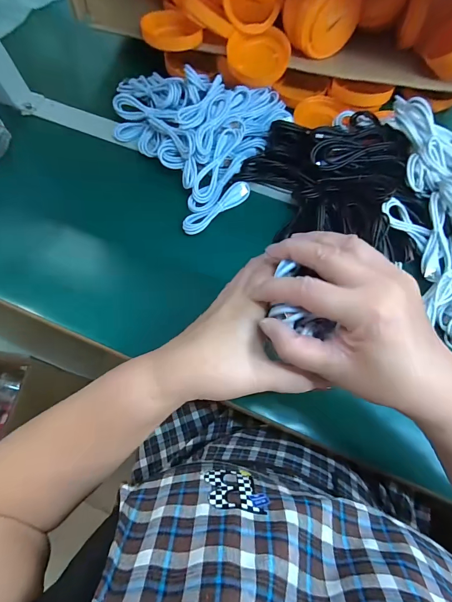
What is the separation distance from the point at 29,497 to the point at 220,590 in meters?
0.175

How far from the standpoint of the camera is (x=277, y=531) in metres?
0.210

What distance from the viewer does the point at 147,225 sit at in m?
0.509

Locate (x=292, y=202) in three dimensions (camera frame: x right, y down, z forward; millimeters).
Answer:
(97, -143, 466)

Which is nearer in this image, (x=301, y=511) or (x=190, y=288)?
(x=301, y=511)

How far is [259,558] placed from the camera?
191 mm

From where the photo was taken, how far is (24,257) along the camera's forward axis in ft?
1.595

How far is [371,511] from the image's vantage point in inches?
9.93

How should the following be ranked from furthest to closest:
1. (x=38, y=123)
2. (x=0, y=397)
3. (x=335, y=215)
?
(x=0, y=397) > (x=38, y=123) > (x=335, y=215)

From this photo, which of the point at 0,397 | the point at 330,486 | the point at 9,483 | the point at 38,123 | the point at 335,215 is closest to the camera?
the point at 9,483

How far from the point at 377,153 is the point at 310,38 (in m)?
0.217

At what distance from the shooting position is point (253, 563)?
18.7 centimetres

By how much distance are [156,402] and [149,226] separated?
342 millimetres

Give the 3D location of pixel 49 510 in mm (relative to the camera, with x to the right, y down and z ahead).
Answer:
(-141, 168, 259)

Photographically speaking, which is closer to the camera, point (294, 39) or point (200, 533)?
point (200, 533)

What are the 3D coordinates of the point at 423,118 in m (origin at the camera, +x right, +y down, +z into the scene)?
(0.252, -0.233, 0.411)

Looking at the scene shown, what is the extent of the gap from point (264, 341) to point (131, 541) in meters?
0.154

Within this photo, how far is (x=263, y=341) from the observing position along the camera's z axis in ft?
0.793

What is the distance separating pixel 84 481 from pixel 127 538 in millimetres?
92

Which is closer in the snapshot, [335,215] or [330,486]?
[330,486]

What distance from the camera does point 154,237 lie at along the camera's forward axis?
0.514 m

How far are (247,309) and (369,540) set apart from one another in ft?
0.609

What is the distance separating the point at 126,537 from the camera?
201mm
